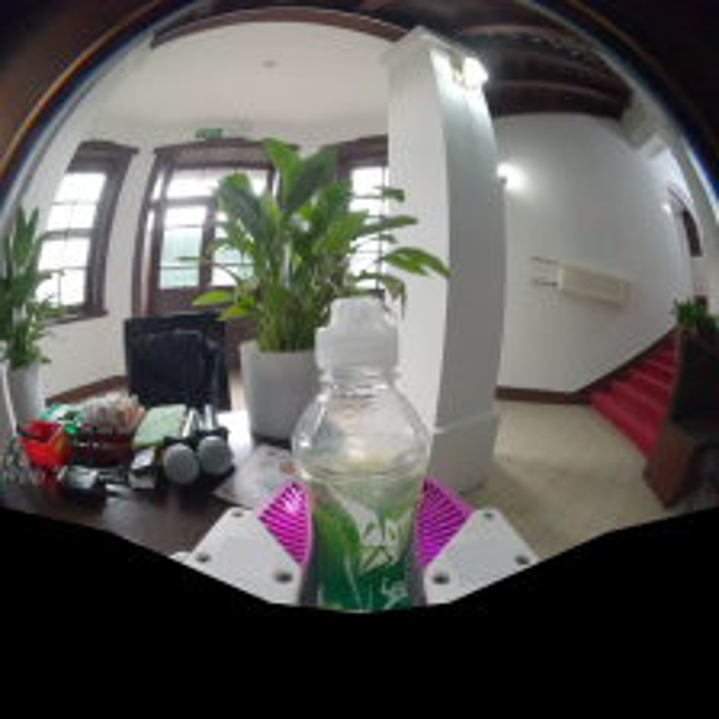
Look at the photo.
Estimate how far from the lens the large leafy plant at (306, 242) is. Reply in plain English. The depth is 48.5 cm.
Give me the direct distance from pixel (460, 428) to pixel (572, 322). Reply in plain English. Looks like 245.8 cm.
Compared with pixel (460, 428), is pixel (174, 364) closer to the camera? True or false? true
